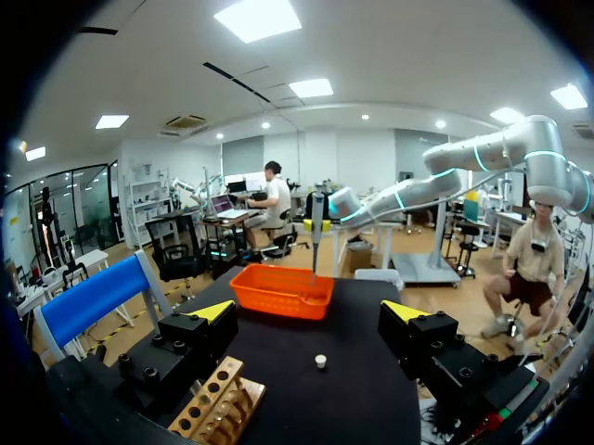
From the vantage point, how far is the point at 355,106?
10.015 feet

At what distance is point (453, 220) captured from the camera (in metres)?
1.953

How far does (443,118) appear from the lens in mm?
2850

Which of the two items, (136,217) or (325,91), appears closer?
(325,91)

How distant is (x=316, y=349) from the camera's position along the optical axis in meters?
0.407

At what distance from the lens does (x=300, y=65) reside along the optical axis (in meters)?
1.811

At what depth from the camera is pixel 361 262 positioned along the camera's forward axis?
2.295m

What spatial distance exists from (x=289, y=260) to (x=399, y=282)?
161.3cm

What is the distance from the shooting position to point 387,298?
582 millimetres

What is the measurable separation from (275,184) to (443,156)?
90.95 inches

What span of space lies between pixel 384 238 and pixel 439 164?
3.106m

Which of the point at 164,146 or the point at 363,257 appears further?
the point at 164,146

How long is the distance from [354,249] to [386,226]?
2.066ft

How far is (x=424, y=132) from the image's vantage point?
13.662 ft

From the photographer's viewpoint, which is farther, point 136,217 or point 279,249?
point 136,217

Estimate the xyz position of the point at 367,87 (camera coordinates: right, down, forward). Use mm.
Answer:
(962, -2291, 2404)

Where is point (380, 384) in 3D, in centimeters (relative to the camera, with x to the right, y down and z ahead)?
(15.1, 30.8, 28.8)
